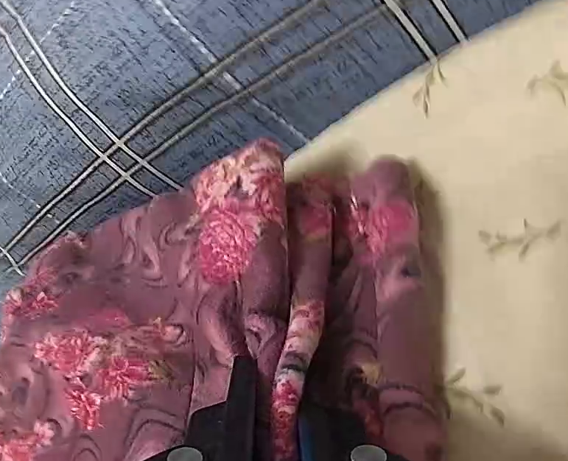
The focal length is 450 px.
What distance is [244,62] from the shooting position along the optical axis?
168 mm

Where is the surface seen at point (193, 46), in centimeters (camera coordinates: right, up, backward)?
(-3.5, 7.4, -16.7)

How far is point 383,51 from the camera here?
6.10 inches

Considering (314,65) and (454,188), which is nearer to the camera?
(454,188)

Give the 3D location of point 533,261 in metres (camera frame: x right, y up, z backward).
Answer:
(0.059, -0.007, -0.096)

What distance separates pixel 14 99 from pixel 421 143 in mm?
198

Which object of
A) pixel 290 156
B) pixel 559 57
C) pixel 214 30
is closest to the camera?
pixel 559 57

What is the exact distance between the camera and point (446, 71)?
0.484ft

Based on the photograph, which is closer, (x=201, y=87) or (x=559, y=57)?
(x=559, y=57)

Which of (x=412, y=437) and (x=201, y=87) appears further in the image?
(x=201, y=87)

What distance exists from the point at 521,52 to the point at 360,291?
0.096 metres

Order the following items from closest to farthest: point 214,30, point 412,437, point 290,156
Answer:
point 412,437, point 214,30, point 290,156

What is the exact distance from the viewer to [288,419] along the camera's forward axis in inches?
3.60

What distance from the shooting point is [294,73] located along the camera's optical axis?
0.167 metres

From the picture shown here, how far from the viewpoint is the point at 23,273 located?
0.280 metres

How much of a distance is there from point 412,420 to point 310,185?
3.16 inches

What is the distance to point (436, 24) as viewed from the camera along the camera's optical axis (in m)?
0.144

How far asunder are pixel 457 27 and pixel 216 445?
15.0cm

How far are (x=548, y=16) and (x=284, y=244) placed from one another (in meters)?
0.120

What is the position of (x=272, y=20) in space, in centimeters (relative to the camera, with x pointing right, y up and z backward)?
(-0.4, 7.8, -15.5)

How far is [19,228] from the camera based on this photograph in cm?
25.5

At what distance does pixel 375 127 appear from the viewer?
0.162 meters

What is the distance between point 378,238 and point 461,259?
2.5 cm
